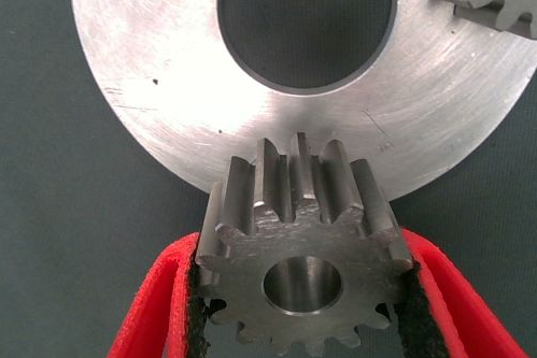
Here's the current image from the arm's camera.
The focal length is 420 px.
The physical width of the spur gear @ (302, 253) comes out to 3.9 cm.
Measured from the camera, the spur gear @ (302, 253) is 7.7 cm away.
